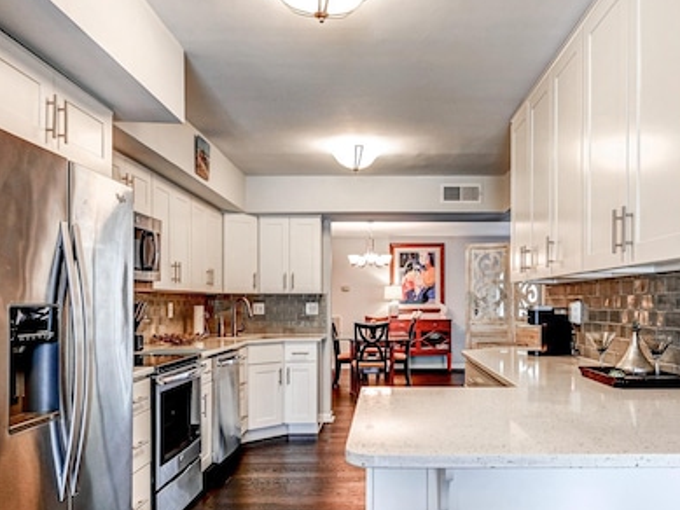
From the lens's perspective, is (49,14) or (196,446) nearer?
(49,14)

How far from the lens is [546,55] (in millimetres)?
2706

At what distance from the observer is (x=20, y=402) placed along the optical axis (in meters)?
1.92

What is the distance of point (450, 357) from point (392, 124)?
20.4ft

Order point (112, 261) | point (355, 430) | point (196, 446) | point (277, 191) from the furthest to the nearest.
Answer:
point (277, 191) > point (196, 446) > point (112, 261) > point (355, 430)

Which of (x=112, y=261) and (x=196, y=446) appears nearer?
(x=112, y=261)

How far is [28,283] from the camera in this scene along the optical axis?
6.01 ft

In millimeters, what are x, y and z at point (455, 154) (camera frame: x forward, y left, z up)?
(4549, -921, 789)

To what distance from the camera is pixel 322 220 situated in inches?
223

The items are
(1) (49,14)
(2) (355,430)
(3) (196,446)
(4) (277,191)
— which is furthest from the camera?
(4) (277,191)

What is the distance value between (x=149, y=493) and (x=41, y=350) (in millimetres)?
1332

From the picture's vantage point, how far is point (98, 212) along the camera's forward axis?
2.25 metres

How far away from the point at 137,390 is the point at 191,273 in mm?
1735

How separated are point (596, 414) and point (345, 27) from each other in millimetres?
1861

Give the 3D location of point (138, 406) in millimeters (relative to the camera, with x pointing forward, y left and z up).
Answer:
(2912, 989, -755)

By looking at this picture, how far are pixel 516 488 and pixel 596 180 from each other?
120cm

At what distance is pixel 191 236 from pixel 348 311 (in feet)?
19.5

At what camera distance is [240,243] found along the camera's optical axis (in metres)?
5.51

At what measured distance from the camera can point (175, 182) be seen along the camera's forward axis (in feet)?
13.9

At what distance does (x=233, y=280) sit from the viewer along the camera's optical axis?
5.45m

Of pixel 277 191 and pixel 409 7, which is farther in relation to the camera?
pixel 277 191

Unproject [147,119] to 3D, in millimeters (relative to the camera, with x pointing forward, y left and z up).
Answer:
(2824, 886, 626)

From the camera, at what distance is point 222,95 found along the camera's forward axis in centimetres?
338
